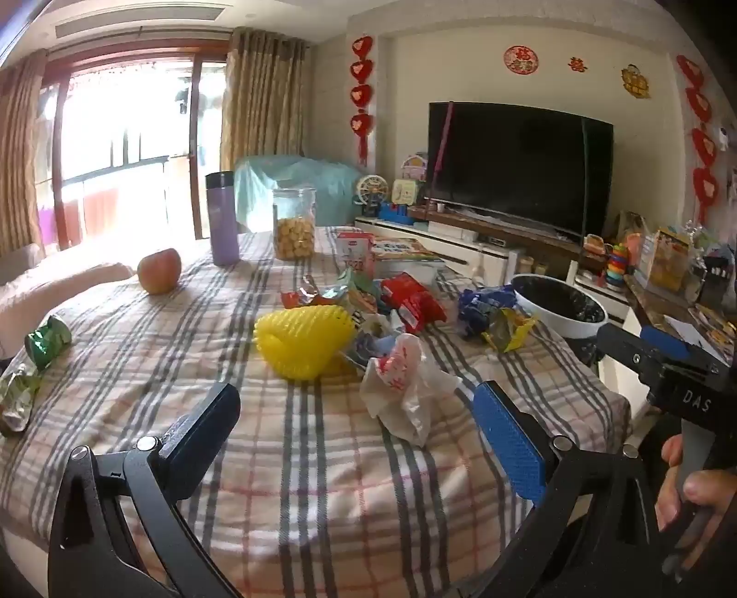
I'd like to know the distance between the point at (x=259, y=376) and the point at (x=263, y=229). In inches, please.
78.6 inches.

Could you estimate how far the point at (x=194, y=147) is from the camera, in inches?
78.3 inches.

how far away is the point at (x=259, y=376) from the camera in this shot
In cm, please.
26.7 centimetres.

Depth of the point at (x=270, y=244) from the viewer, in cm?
68.4 centimetres.

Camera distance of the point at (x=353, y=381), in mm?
268 millimetres.

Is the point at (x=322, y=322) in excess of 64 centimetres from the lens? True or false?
False.

